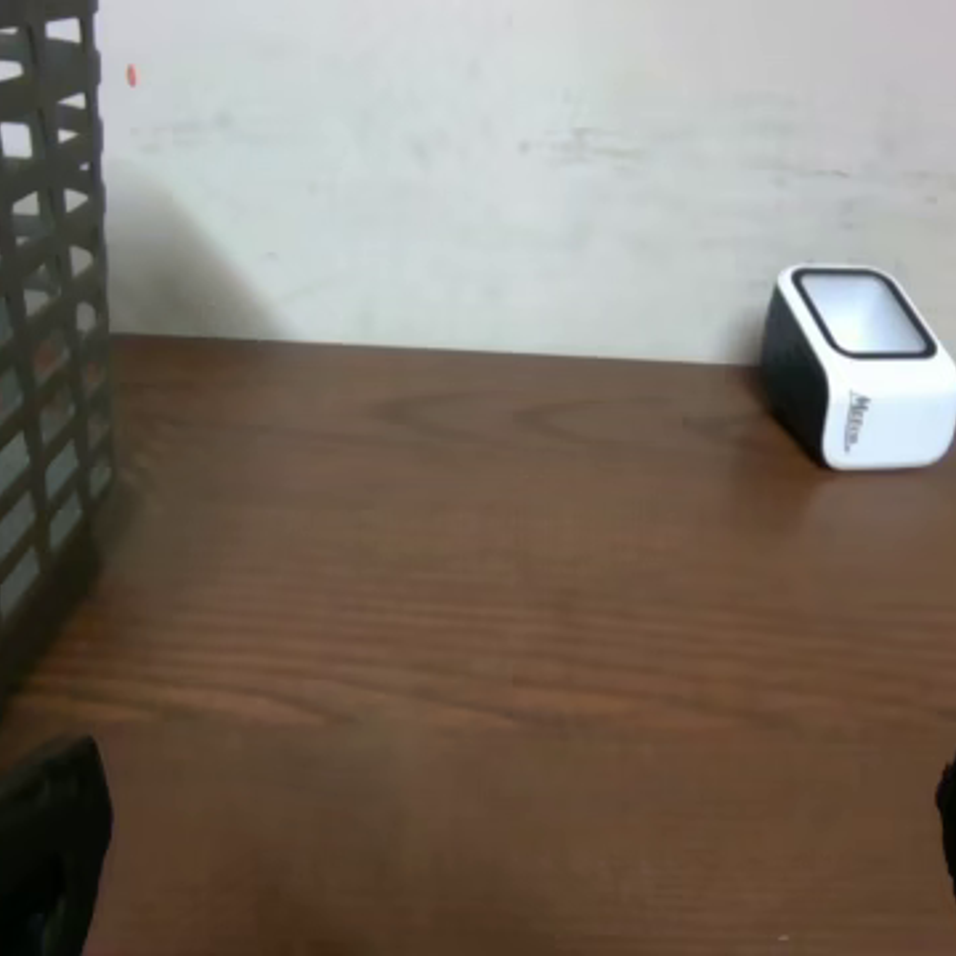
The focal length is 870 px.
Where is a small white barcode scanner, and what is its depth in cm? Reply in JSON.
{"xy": [859, 367], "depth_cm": 47.9}
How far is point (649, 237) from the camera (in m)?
0.58
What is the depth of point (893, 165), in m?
0.57
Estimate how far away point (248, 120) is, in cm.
52.7
